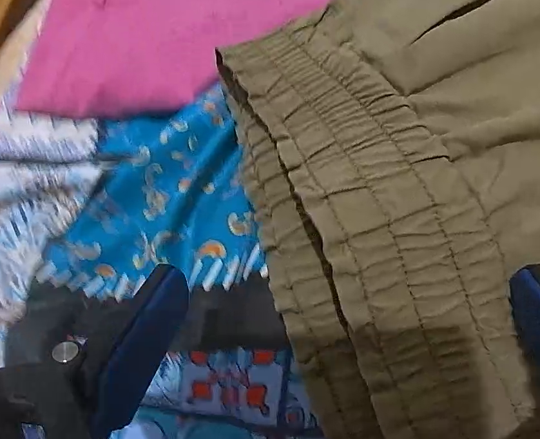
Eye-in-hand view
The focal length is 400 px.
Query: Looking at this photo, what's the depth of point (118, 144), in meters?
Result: 0.242
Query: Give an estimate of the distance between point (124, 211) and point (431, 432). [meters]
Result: 0.180
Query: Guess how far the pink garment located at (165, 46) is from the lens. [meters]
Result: 0.248
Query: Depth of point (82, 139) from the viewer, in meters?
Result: 0.239
